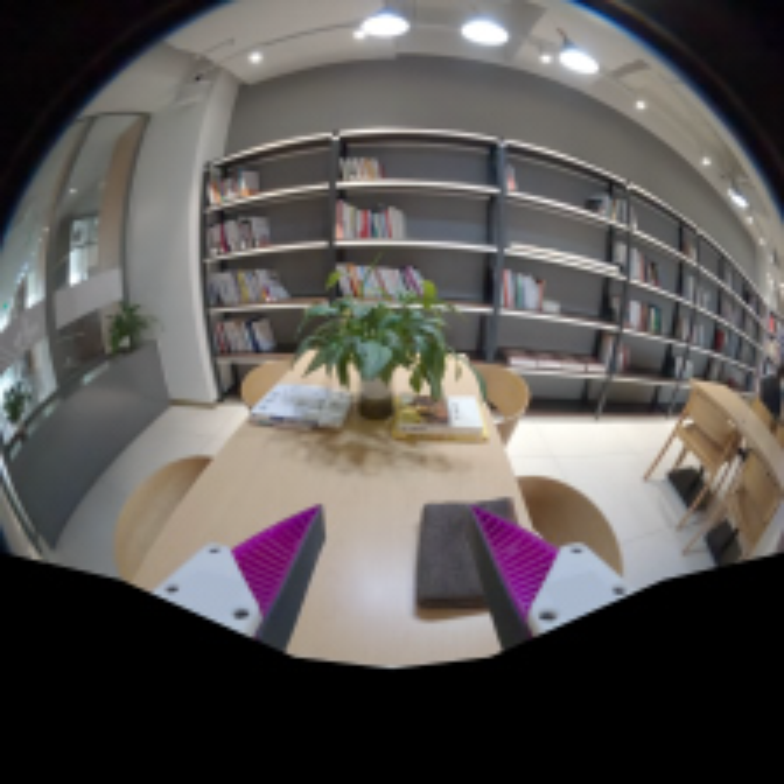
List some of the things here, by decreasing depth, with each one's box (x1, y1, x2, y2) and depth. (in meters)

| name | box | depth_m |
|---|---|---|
| black metal bookshelf | [200, 130, 766, 416] | 1.641 |
| wooden chair | [472, 364, 532, 444] | 1.137 |
| wooden chair | [242, 360, 290, 410] | 1.050 |
| book | [248, 385, 354, 430] | 0.783 |
| book | [392, 392, 486, 441] | 0.738 |
| green potted plant | [294, 280, 483, 420] | 0.594 |
| wooden chair | [518, 476, 623, 574] | 0.583 |
| dark gray folded cloth | [416, 497, 518, 609] | 0.366 |

